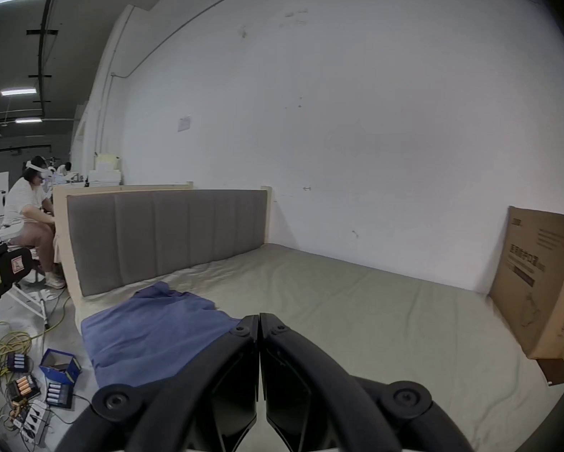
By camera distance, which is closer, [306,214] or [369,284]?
[369,284]

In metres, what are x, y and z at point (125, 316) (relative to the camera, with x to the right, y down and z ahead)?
(-0.447, 0.264, 0.433)

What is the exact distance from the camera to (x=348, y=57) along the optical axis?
97.6 cm

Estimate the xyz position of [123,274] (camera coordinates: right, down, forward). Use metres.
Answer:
(-0.578, 0.181, 0.584)

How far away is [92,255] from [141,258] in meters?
0.20

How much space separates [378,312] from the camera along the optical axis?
64.2 cm

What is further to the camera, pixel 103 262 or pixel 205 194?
pixel 205 194

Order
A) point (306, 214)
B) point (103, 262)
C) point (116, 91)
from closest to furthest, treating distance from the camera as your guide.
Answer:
point (103, 262), point (306, 214), point (116, 91)

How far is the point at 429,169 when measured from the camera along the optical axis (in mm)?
891

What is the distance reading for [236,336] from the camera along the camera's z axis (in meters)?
0.08

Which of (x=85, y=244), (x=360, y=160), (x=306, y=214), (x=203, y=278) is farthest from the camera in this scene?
(x=306, y=214)

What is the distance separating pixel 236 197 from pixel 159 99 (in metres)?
2.27

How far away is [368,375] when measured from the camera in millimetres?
372

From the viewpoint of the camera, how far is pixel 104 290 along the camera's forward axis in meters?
0.52

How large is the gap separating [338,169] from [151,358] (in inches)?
47.57

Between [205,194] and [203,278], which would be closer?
[203,278]

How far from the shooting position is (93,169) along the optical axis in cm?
277.8

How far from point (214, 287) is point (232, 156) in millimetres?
1138

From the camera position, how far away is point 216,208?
3.163ft

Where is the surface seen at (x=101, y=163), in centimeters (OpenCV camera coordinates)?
(-307.9, -109.7, 247.0)

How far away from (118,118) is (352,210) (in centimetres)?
454.5

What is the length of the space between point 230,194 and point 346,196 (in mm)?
655

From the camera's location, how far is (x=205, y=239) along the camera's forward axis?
0.93 meters
